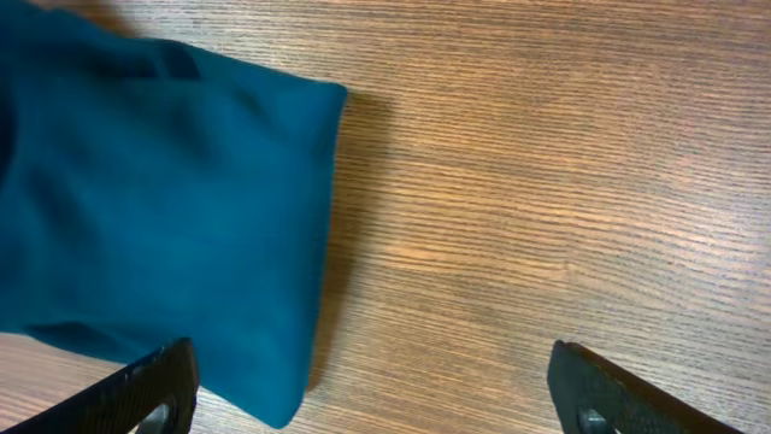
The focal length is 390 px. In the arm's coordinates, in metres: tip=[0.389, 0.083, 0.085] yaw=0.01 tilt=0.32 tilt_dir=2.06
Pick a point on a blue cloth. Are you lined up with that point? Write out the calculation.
Blue cloth: pixel (166, 140)
Going straight down, the gripper lands at: (413, 260)
Gap right in the picture ≈ -0.120 m
Gap up in the picture ≈ 0.057 m
Picture right, in the arm's axes = (cos(yaw), sin(yaw)) = (cos(0.01), sin(0.01)) = (1.000, 0.010)
Picture up, in the arm's axes = (-sin(yaw), cos(yaw)) = (-0.010, 1.000)
Move = gap right * picture right + gap up * picture up = -0.120 * (1.000, 0.010) + 0.057 * (-0.010, 1.000) = (-0.121, 0.056) m
New position = tip + move = (0.389, 0.083) + (-0.121, 0.056) = (0.268, 0.139) m
Length of the move = sqrt((-0.121)^2 + 0.056^2) = 0.133 m
Lined up (within 0.02 m)? 0.133 >= 0.02, so no
